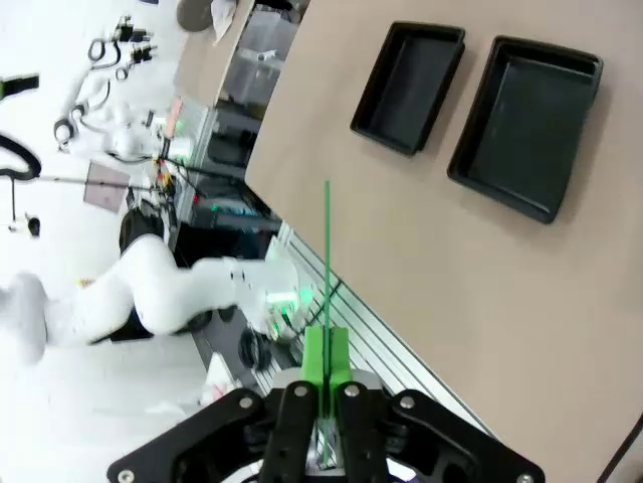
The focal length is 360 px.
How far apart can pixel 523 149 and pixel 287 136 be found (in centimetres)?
49.9

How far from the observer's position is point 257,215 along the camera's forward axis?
2137 mm

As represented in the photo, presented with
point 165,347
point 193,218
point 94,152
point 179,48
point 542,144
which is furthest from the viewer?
point 165,347

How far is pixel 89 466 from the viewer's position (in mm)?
1896

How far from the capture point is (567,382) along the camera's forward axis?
28.8cm

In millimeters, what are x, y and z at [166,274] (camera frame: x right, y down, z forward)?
(-324, 48, 710)

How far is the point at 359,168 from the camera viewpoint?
0.555 metres

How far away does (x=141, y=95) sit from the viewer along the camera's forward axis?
2.401m

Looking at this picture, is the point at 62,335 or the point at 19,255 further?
the point at 19,255

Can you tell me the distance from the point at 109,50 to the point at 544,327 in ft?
6.126

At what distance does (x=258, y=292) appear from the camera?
31.81 inches

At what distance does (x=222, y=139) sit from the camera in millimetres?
2322

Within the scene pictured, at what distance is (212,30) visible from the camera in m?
1.707

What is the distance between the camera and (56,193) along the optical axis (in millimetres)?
2329

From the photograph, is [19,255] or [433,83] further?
[19,255]

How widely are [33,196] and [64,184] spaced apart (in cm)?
30.4

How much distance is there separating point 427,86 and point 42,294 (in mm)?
846

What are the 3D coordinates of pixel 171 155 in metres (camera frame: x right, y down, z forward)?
(-0.739, -0.475, 1.637)

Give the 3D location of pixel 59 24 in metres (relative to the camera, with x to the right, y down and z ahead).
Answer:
(-1.962, -1.704, 1.782)

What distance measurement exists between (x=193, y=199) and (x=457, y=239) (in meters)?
1.637

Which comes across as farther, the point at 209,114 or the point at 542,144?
the point at 209,114

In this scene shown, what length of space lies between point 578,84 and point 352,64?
397 millimetres

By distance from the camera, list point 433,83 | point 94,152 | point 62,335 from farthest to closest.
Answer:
point 94,152 → point 62,335 → point 433,83
